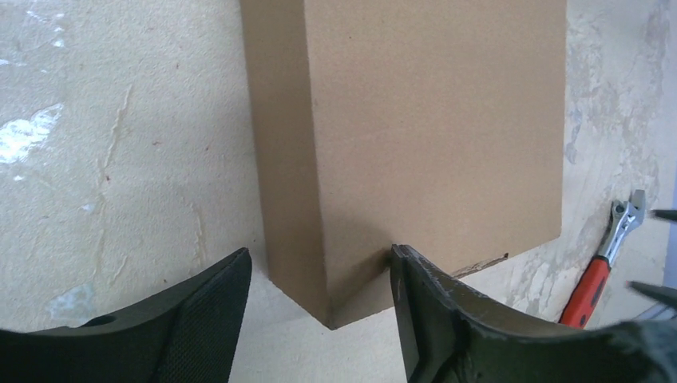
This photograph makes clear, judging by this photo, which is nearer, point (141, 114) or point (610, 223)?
point (141, 114)

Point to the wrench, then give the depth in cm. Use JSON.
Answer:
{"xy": [608, 254], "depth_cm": 40.7}

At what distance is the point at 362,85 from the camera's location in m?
0.14

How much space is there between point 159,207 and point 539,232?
0.22 m

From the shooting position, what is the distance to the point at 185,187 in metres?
0.16

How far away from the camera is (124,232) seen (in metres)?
0.15

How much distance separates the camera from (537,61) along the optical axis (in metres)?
0.20

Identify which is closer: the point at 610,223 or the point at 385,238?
the point at 385,238

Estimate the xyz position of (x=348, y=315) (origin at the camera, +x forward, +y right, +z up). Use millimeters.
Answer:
(146, 2, -51)

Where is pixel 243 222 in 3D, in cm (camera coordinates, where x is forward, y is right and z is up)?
(17.7, -5.2, -1.4)

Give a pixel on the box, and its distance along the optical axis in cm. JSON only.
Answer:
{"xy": [431, 120], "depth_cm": 15.7}

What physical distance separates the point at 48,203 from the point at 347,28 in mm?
136

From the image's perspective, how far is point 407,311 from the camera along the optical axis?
126mm

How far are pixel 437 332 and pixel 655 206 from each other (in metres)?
0.61

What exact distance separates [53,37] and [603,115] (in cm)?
48.4

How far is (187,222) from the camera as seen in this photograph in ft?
0.53

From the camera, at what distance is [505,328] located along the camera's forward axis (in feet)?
0.21

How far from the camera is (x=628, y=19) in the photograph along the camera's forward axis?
39.6cm

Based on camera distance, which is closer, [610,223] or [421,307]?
[421,307]
